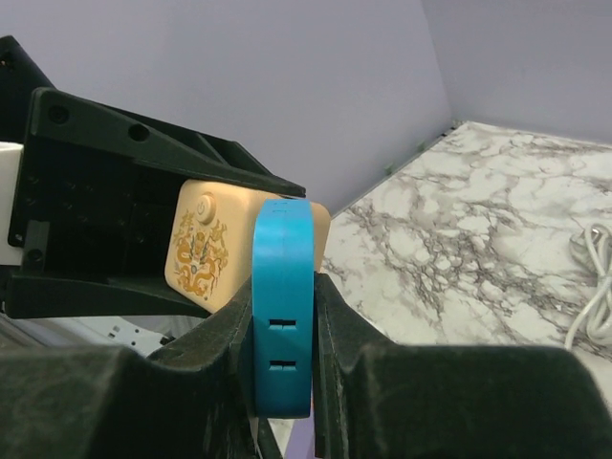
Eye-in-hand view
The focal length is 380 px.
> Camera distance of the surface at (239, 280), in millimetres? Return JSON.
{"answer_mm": 153}
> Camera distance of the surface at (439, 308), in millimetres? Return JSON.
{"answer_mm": 548}
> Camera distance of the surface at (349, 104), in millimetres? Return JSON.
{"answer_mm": 813}
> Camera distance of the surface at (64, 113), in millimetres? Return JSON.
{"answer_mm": 162}
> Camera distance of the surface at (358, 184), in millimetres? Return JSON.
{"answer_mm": 903}
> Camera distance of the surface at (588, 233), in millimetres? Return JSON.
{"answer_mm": 478}
